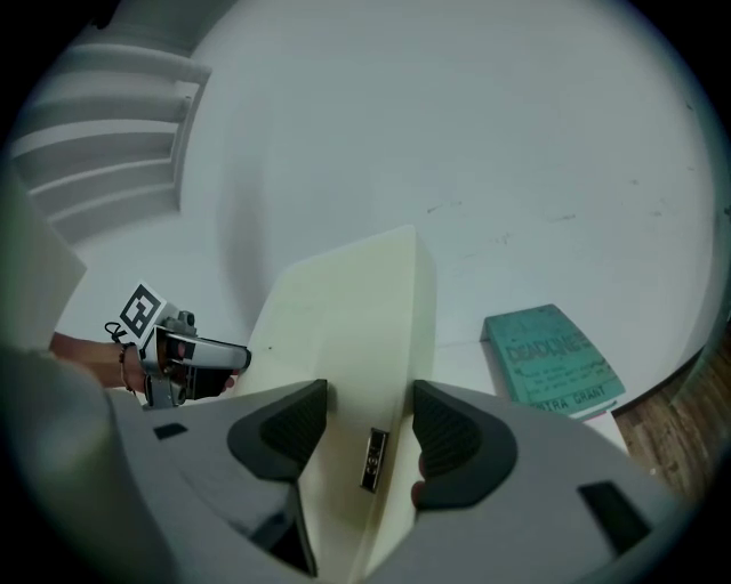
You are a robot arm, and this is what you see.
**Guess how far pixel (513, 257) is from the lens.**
28.3 centimeters.

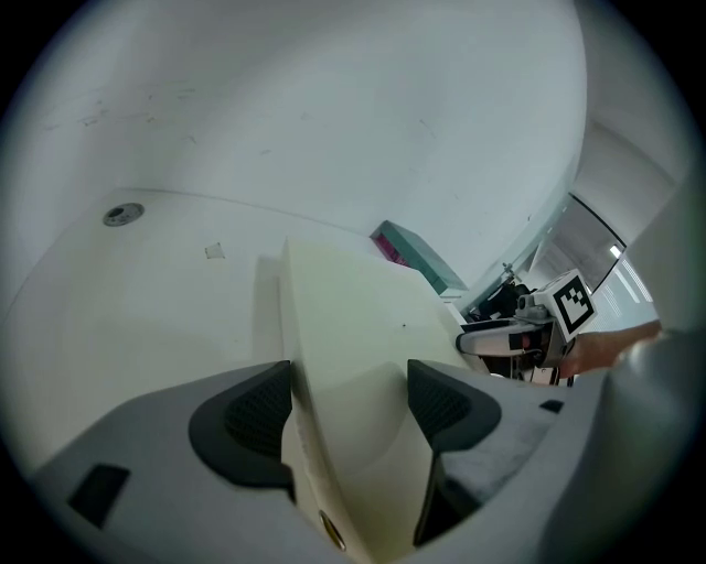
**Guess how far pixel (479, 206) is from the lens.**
56.6 centimeters.

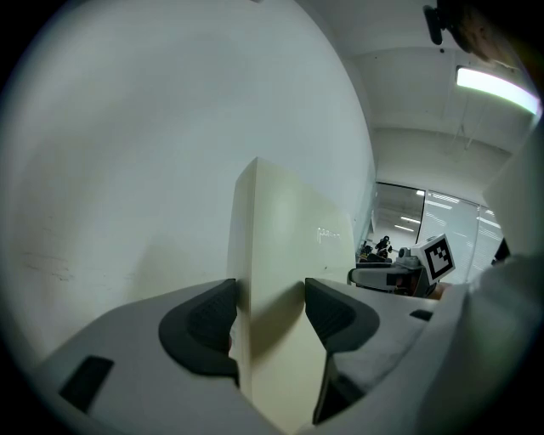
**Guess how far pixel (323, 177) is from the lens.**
63.9 centimeters.

